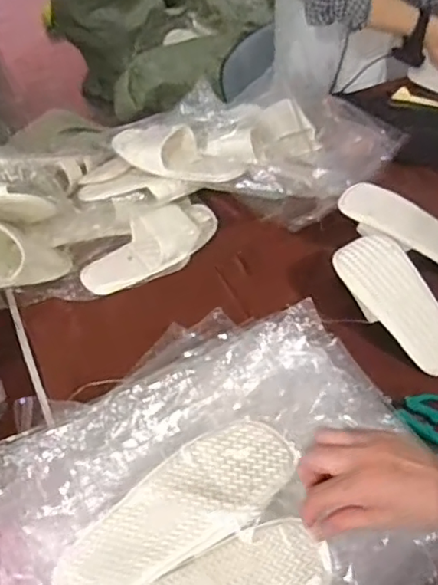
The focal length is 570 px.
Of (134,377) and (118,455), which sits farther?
(134,377)

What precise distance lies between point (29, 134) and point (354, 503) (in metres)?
1.650

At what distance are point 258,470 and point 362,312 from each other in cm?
33.9

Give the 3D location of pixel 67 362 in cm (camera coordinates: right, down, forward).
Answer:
(-20.5, 10.0, 79.7)

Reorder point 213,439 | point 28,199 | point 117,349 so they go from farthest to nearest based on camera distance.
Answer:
point 28,199, point 117,349, point 213,439

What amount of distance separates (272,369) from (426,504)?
0.296m

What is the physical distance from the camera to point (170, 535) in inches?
20.25

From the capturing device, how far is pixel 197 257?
92.0 centimetres

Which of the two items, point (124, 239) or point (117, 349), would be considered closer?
point (117, 349)

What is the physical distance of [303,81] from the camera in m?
1.457

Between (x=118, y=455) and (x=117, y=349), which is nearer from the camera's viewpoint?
(x=118, y=455)

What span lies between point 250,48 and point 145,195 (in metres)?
0.708

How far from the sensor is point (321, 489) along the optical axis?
413 millimetres

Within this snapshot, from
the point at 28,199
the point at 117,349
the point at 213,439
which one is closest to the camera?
the point at 213,439

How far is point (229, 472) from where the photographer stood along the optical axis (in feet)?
1.753

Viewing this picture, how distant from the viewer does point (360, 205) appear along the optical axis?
34.01 inches

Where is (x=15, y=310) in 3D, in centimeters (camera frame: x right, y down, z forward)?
(-29.4, 3.3, 86.7)

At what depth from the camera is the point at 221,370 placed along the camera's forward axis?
0.670m

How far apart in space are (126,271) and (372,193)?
0.397 m

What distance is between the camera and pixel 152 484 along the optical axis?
1.837ft

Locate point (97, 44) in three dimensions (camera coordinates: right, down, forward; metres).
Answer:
(-0.502, -1.032, 2.679)

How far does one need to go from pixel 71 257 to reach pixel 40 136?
3.210 ft

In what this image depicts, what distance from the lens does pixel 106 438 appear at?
620mm
